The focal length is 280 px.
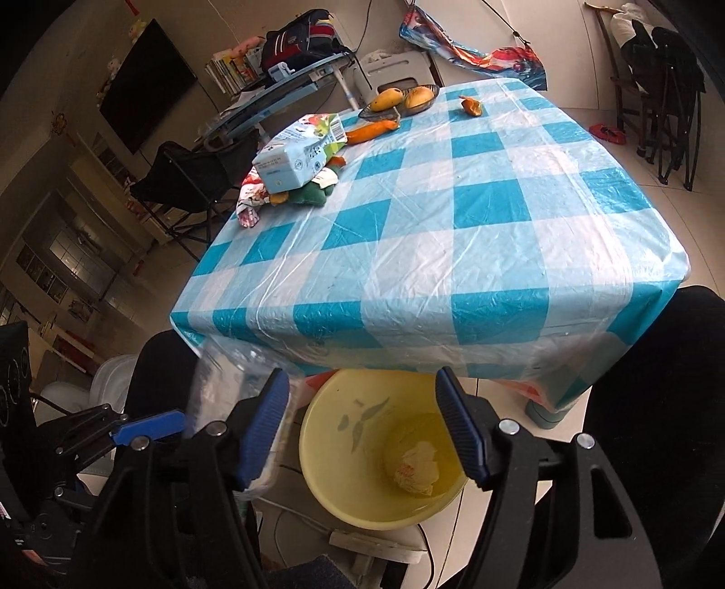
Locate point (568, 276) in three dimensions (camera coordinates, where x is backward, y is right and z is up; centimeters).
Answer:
(-11.7, 10.9, 1.5)

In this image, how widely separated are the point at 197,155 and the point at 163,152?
148mm

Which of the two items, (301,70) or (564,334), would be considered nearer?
(564,334)

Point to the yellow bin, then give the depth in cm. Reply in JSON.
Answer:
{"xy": [385, 458], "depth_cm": 47.8}

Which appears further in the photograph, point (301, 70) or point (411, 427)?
point (301, 70)

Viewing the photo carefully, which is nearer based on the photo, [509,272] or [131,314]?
[509,272]

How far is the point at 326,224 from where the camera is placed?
248 millimetres

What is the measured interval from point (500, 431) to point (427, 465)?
466 mm

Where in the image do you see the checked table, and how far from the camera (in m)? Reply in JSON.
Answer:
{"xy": [453, 235], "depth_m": 0.171}

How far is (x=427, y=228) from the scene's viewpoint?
0.186 meters

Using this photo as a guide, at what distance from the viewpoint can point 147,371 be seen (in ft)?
0.976

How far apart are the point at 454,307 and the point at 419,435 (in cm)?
42.7

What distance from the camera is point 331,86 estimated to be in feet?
3.815

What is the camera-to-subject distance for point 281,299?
0.207 metres

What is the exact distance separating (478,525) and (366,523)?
282 mm

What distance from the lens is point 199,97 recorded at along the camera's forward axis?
1273 millimetres

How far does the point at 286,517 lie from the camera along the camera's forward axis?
45.9 cm

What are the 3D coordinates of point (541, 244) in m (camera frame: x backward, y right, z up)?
(-0.136, 0.104, 0.035)

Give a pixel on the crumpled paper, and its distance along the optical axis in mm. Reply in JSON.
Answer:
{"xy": [416, 468], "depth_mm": 450}

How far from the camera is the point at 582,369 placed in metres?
0.167
